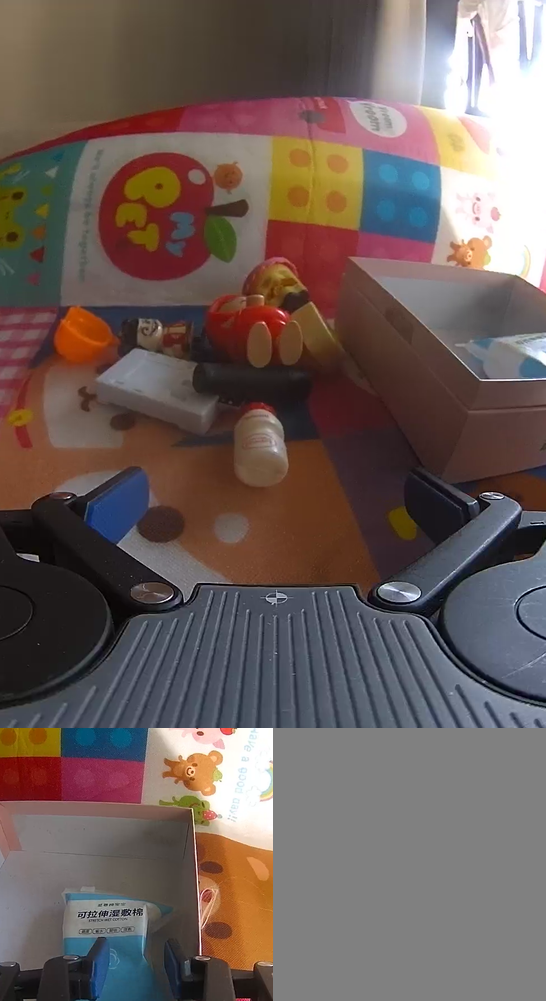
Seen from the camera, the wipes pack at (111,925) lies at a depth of 0.190 metres.
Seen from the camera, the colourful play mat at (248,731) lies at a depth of 0.288 metres.
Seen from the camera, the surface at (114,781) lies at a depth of 0.334 metres.
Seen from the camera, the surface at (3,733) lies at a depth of 0.306 metres.
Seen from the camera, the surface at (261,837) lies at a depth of 0.346 metres.
